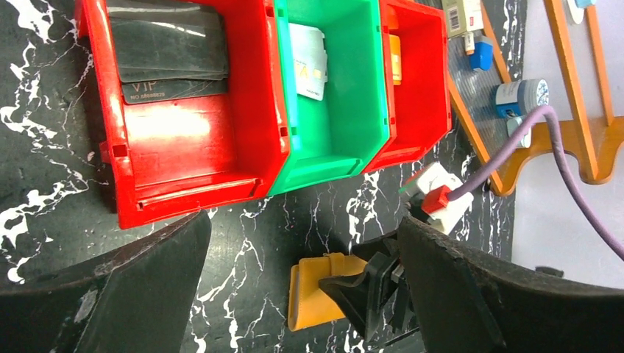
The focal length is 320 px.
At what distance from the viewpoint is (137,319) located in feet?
0.283

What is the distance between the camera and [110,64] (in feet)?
0.566

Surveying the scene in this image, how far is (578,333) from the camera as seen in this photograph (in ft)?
0.170

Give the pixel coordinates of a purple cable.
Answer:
(505, 154)

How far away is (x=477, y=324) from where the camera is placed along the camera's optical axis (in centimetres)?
7.9

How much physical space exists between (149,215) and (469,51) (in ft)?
1.745

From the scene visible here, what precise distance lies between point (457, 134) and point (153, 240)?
0.556 metres

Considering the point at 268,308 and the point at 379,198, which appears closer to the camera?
the point at 268,308

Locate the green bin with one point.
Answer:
[330, 154]

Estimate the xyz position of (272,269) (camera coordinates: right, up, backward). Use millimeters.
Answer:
(-36, -95, -337)

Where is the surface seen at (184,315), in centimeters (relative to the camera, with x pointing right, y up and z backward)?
(-4.6, -5.1, -11.9)

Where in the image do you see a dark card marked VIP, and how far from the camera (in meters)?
[173, 90], 0.258 meters

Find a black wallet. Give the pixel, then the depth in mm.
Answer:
[165,40], 242 mm

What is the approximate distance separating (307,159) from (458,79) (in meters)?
0.346

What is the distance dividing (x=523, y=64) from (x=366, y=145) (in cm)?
61.8

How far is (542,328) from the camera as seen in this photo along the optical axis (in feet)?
0.188

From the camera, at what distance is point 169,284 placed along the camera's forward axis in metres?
0.106

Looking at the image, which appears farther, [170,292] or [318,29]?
[318,29]

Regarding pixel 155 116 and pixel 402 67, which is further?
pixel 402 67

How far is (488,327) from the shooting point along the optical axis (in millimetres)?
74

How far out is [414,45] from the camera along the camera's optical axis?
39.6 cm

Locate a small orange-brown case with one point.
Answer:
[396, 59]
